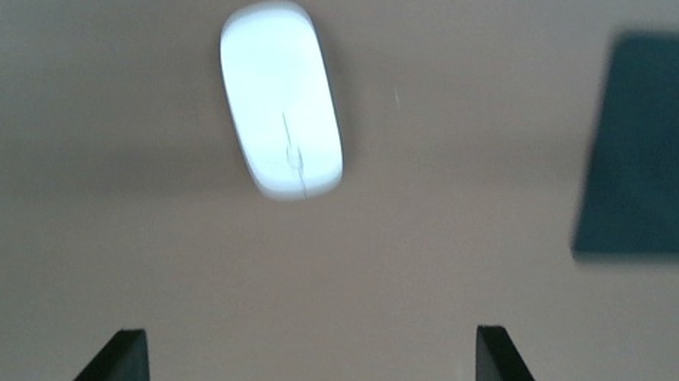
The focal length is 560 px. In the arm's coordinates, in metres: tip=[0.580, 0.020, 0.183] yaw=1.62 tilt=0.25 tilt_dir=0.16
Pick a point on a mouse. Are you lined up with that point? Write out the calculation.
Mouse: at (281, 118)
Where the gripper would land: (322, 129)
Offset right in the image: about -0.025 m
Offset up in the image: about 0.009 m
Image right, in the arm's axes = (cos(yaw), sin(yaw)) = (cos(1.62), sin(1.62)) = (-0.049, 0.999)
Image up, in the arm's axes = (-sin(yaw), cos(yaw)) = (-0.999, -0.049)
Move = offset right * image right + offset up * image up = -0.025 * (-0.049, 0.999) + 0.009 * (-0.999, -0.049) = (-0.008, -0.025) m
Goal = tip + move = (0.580, 0.020) + (-0.008, -0.025) = (0.572, -0.005) m
Distance to move = sqrt((-0.008)^2 + (-0.025)^2) = 0.026 m
Lined up (within 0.02 m)? 0.026 >= 0.02, so no
